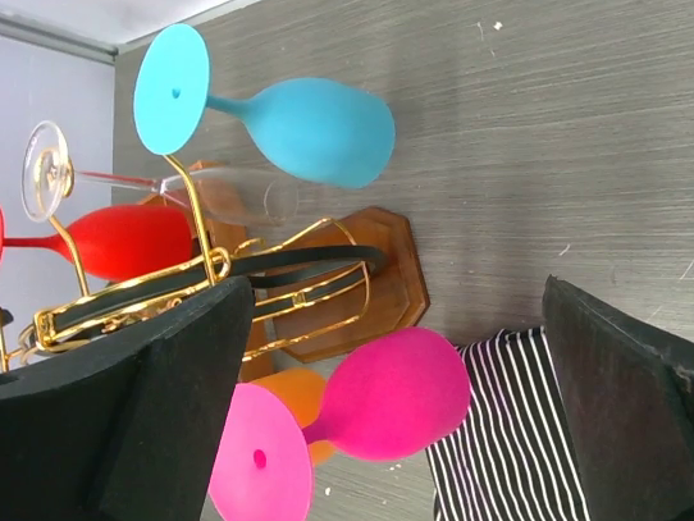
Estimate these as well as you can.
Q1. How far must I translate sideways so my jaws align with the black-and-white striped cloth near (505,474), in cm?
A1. I'd say 8.7 centimetres right.

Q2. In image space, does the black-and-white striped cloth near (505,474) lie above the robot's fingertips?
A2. No.

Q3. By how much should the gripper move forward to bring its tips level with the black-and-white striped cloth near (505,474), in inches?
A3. About 1.1 inches, forward only.

